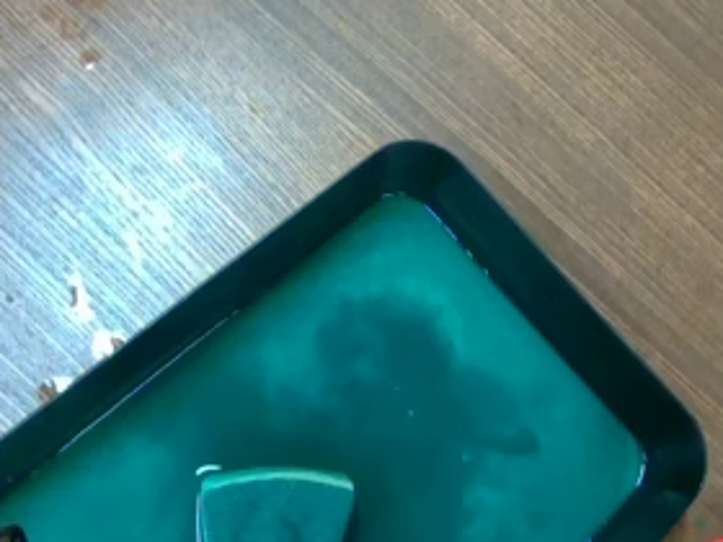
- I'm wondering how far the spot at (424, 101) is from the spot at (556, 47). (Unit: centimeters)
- 7.8 centimeters
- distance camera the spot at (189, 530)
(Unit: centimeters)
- 32.4 centimeters
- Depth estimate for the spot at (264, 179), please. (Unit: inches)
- 14.7 inches
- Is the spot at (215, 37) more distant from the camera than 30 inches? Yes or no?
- no
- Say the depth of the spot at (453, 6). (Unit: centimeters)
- 41.5 centimeters
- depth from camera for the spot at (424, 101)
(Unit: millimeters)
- 396 millimeters
